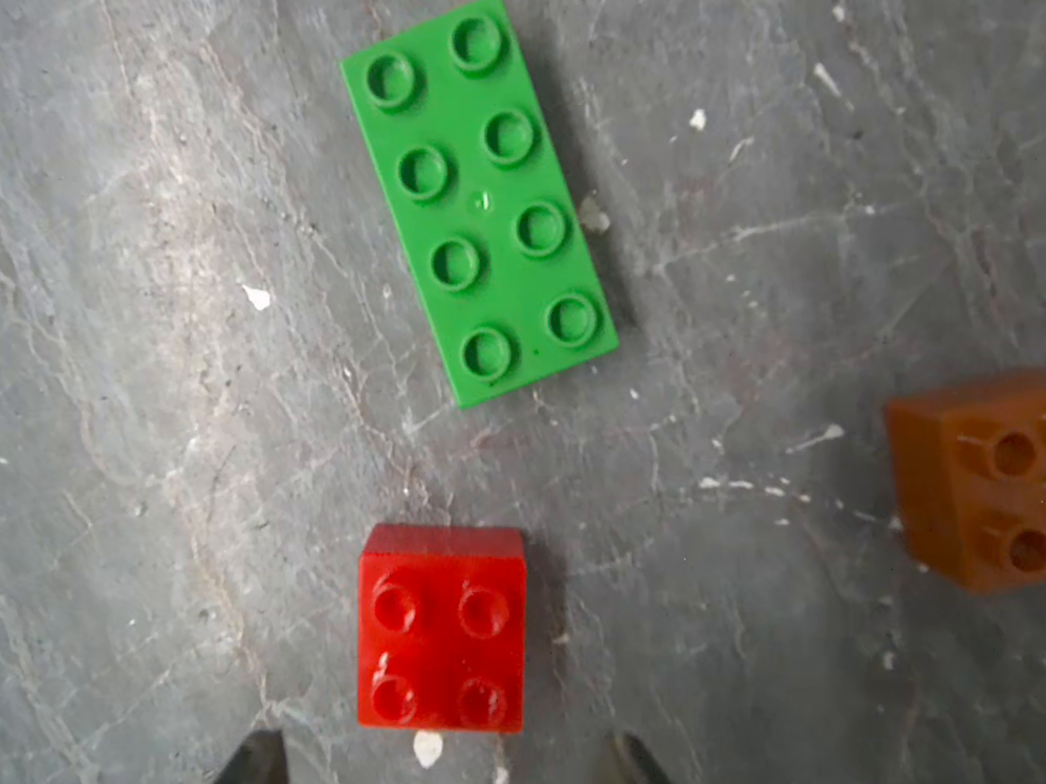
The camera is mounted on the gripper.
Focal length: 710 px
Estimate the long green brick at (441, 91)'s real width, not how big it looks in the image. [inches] 1.2 in
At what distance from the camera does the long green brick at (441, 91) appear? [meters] 0.127 m
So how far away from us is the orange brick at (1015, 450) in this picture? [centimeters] 12.4 cm
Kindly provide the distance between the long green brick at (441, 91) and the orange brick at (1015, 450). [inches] 4.6 in
